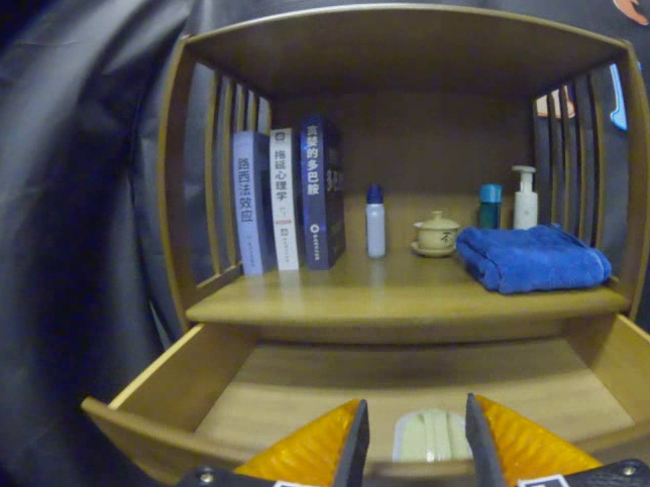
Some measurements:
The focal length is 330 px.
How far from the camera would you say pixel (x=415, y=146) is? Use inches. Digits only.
23.6
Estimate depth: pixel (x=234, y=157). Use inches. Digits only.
19.1
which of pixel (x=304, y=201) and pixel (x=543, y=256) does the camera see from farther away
pixel (x=304, y=201)
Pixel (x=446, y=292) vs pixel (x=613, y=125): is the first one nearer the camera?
Yes.
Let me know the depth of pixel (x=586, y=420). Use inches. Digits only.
8.4
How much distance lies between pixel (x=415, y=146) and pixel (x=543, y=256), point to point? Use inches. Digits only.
14.5
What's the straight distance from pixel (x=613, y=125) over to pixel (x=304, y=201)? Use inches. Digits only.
30.2
